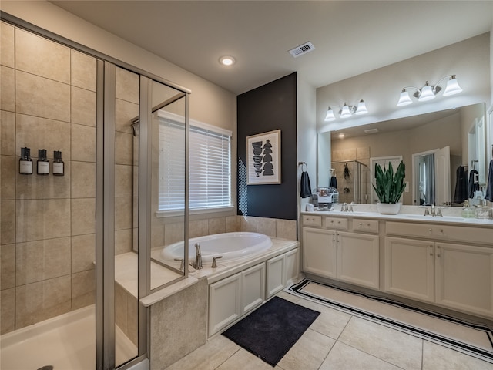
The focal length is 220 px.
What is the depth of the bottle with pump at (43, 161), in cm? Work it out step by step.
Edges: (43, 148), (43, 175)
Physical size ≈ 21.4 cm
Size in pixels = 175 − 148 = 27 px
Distance = focal length × physical size ÷ size in pixels = 220 × 21.4 ÷ 27 = 174.4 cm
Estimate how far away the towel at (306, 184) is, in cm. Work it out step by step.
Edges: (304, 171), (306, 197)
Physical size ≈ 35.4 cm
Size in pixels = √((306 − 304)² + (197 − 171)²) = 26 px
Distance = focal length × physical size ÷ size in pixels = 220 × 35.4 ÷ 26 = 299.5 cm
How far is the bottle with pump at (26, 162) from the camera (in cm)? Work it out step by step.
Edges: (26, 146), (25, 174)
Physical size ≈ 21.7 cm
Size in pixels = √((26 − 25)² + (174 − 146)²) = 28 px
Distance = focal length × physical size ÷ size in pixels = 220 × 21.7 ÷ 28 = 170.5 cm
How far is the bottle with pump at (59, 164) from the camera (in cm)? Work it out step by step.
Edges: (58, 150), (58, 175)
Physical size ≈ 21.6 cm
Size in pixels = 175 − 150 = 25 px
Distance = focal length × physical size ÷ size in pixels = 220 × 21.6 ÷ 25 = 190.1 cm
